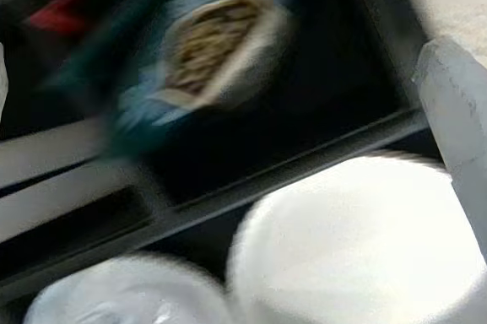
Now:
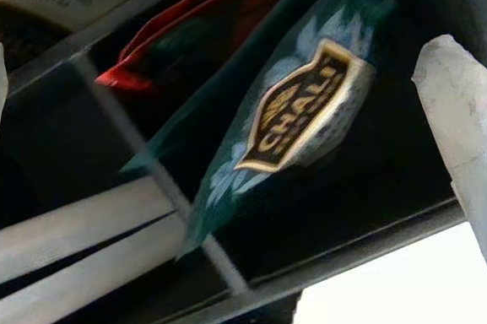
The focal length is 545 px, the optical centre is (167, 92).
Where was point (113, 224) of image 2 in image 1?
[79, 150]
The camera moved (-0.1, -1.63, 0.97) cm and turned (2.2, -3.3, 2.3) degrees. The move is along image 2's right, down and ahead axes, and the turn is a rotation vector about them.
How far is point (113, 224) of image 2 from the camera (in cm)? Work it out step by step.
In image 1: (79, 150)
Lens distortion: small
Corrected for the turn = (79, 150) rotated by (-2.2, 3.3, -2.3) degrees = (113, 174)
Parallax in y = 174 − 224 = -50 px
Pixels from centre = 174 − 92 = 82 px
Depth = (focal length × move down − pixels from centre × move ahead) / parallax = (545 × (-1.63) − 82 × 0.97) / (-50) = (-888.35 − 79.54) / (-50) = -967.89 / (-50) = 19.4 cm
